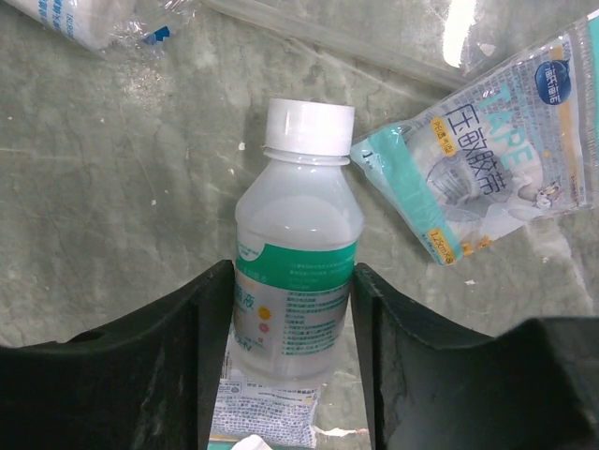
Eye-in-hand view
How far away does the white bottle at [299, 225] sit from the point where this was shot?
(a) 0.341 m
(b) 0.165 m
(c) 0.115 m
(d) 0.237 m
(c)
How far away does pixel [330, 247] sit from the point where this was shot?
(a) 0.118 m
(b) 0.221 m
(a)
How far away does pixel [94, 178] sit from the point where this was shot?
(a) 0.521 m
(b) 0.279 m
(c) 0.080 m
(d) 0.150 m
(d)
